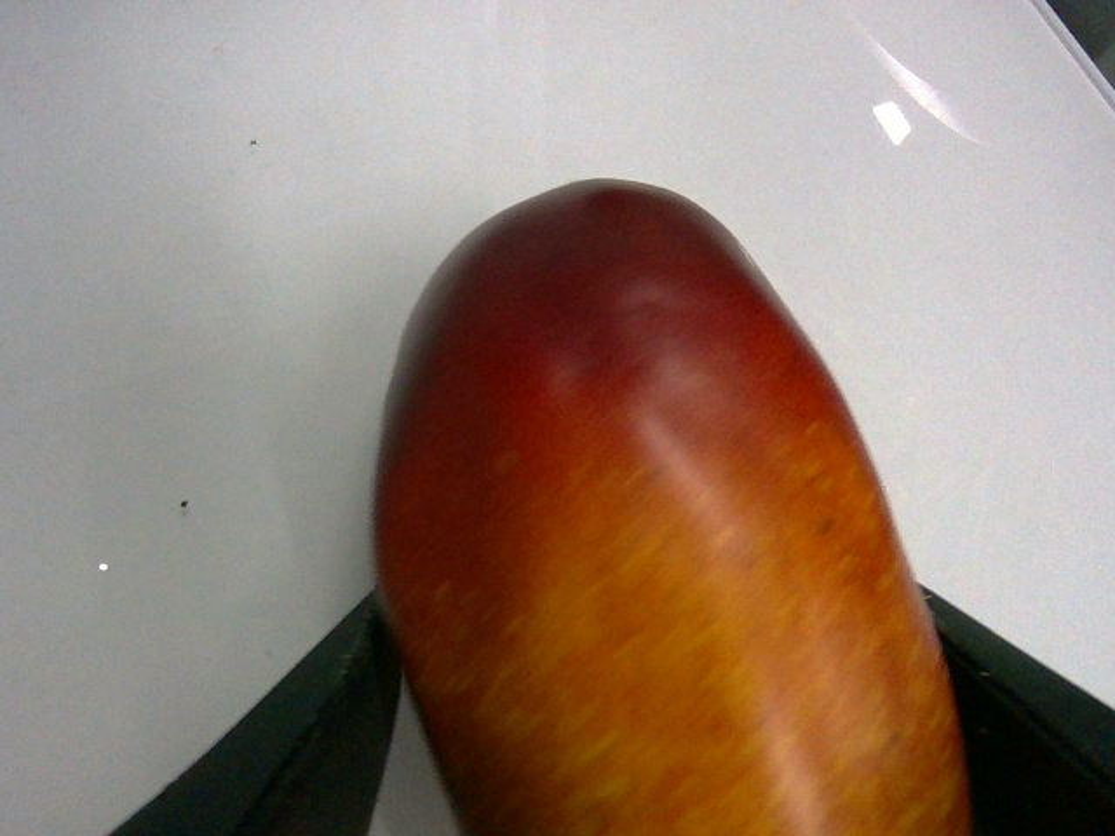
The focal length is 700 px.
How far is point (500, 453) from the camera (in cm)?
6.8
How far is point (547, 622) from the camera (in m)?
0.063
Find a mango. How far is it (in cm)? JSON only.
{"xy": [645, 558], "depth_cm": 6.2}
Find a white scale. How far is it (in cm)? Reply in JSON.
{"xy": [194, 263], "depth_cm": 12.0}
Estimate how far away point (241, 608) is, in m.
0.103
